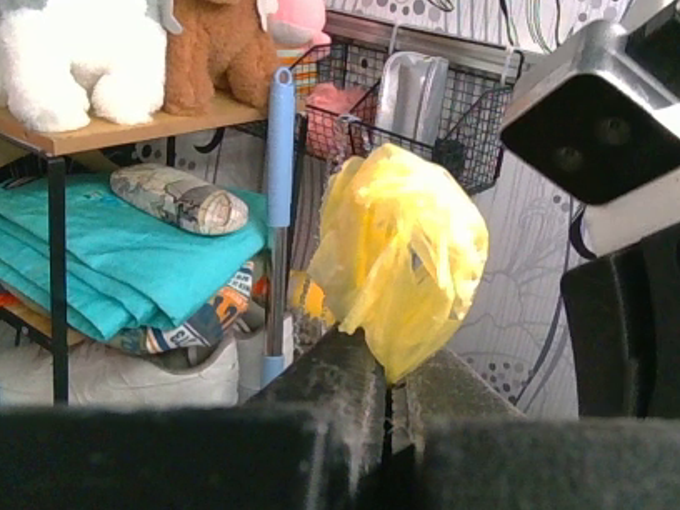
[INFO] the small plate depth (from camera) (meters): can't see any small plate
